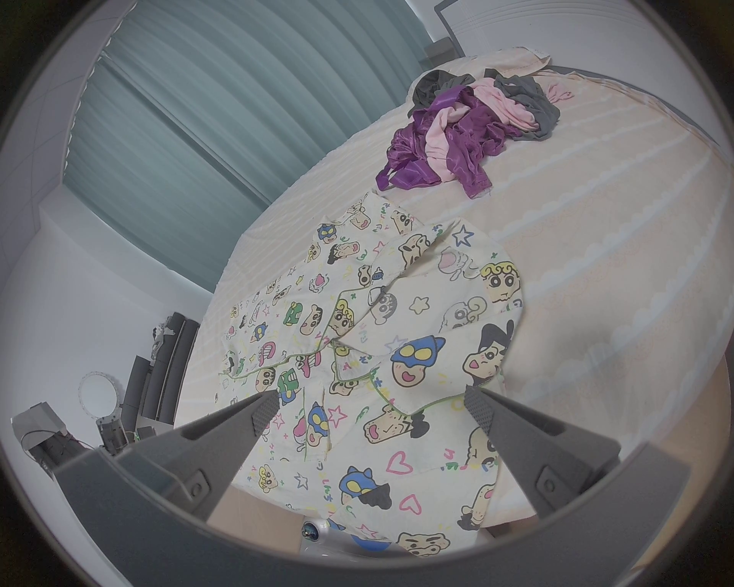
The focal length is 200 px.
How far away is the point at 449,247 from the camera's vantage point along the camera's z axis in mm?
211

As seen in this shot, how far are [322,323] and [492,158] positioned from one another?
0.388 m

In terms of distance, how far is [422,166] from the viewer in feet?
0.952

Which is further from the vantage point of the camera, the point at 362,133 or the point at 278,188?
the point at 278,188

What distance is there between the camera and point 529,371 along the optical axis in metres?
0.121

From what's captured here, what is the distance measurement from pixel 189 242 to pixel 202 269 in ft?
1.265

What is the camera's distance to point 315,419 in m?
0.206

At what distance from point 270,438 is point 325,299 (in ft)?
0.733

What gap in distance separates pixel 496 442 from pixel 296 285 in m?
0.386

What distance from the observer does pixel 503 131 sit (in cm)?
24.0

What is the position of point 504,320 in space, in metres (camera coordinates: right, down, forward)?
(0.101, 0.020, 0.126)

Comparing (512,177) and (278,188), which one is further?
(278,188)

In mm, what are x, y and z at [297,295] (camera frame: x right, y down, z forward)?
(-127, 3, 355)

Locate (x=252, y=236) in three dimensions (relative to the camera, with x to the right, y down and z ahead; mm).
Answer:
(-661, -330, 1029)

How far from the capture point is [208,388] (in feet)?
1.468

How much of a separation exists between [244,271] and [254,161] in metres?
1.069

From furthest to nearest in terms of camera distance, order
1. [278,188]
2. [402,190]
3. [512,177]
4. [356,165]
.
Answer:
[278,188] → [356,165] → [402,190] → [512,177]

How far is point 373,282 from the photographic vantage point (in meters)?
0.255

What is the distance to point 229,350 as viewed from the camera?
1.346 ft

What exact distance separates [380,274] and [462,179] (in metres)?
0.185

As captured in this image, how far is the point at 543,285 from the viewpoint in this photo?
0.141m

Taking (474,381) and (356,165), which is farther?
(356,165)

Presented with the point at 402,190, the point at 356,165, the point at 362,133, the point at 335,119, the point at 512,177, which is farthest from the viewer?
the point at 335,119
